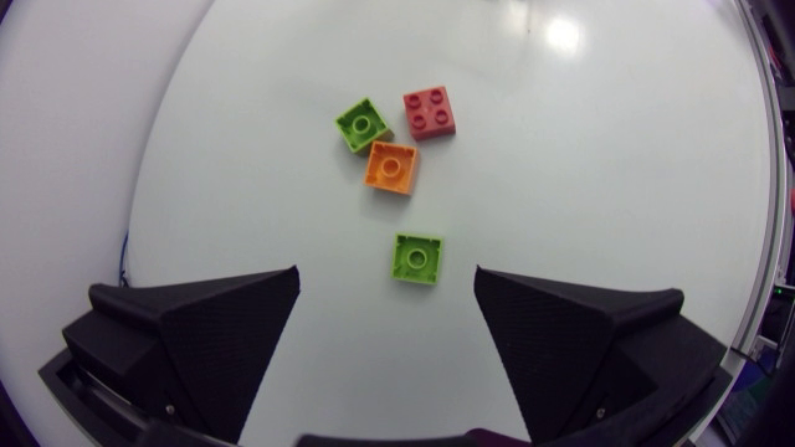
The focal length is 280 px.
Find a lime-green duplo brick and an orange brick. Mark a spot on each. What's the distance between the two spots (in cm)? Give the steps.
Lime-green duplo brick: pixel (417, 248), depth: about 18.5 cm
Orange brick: pixel (393, 157), depth: about 19.9 cm
Difference across the image: about 6.5 cm
Depth difference = 19.9 - 18.5 = 1.4 cm
Total distance = sqrt(difference across the image^2 + depth difference^2) = sqrt(6.5^2 + 1.4^2) = 6.6 cm
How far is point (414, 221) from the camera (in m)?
0.207
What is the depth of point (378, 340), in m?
0.210
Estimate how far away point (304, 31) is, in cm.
24.7
